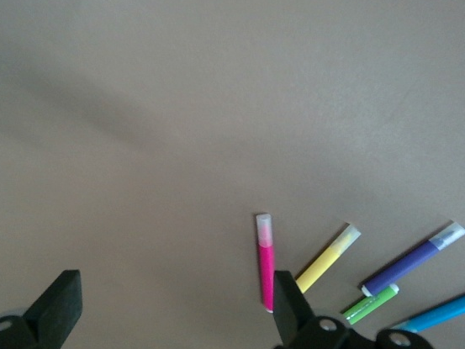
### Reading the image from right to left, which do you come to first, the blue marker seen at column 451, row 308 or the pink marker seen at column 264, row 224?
the blue marker

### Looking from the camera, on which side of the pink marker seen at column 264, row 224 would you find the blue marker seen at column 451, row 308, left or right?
right

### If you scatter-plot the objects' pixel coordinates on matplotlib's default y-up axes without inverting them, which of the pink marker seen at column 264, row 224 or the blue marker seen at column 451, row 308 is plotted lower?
the pink marker

